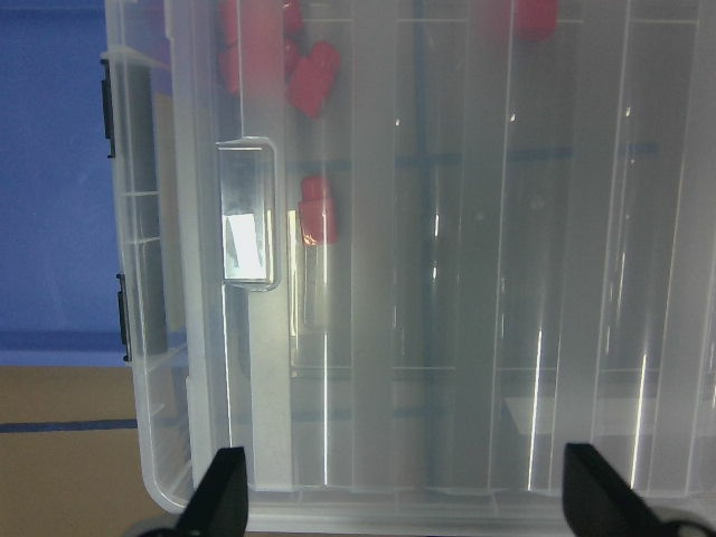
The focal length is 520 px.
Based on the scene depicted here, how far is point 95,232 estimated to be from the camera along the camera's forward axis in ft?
1.530

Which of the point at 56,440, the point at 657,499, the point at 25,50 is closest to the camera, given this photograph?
the point at 657,499

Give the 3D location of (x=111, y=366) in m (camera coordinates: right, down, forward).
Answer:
(-0.226, 0.087, 0.471)

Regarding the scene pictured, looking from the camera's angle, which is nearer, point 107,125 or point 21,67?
point 107,125

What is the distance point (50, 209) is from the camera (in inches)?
18.22

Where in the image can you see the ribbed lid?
[469,279]

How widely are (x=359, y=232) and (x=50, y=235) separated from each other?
339 millimetres

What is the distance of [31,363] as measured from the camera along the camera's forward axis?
467mm

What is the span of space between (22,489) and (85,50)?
426 millimetres

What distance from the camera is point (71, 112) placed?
44.8cm

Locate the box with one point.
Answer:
(167,469)

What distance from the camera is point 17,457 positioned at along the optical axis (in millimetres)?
510

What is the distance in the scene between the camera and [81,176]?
45.7cm

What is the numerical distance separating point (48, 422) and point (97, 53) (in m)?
0.348

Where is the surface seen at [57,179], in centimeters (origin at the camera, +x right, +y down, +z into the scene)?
(-26.8, -8.1, 45.8)

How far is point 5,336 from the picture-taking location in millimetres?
479

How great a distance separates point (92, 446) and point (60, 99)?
1.073 ft

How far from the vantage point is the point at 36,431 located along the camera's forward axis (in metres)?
0.505
